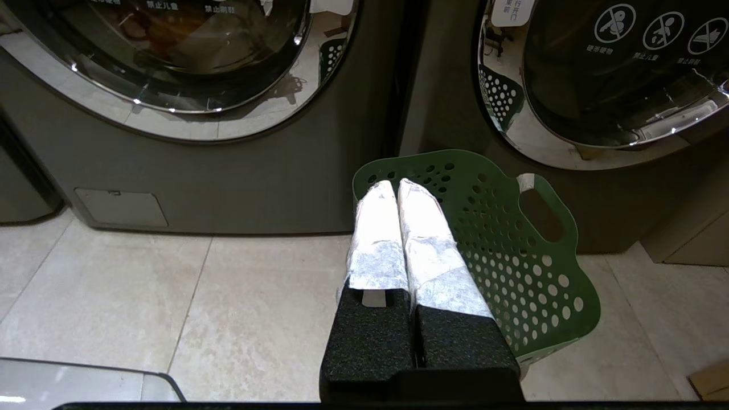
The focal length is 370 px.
(1) How far away does the spot at pixel (659, 170) sit from the point where this was shot? No need to be exact.
Solution: The spot at pixel (659, 170) sits about 731 millimetres away.
(2) Tell me the distance from the viewpoint to the spot at pixel (154, 254). No need to be exact.
Solution: Around 830 millimetres.
(3) Taking the spot at pixel (487, 31) as the reference, how far behind it is the spot at pixel (116, 340) in depth? No need to be exact.
Solution: 174 millimetres behind.
(4) What depth would a depth sensor at the camera report for the spot at pixel (197, 393)? No need to be exact.
Solution: Close to 653 millimetres.
(5) What's the camera depth reading for the spot at pixel (671, 175)? No need to be exact.
Solution: 744 millimetres from the camera.
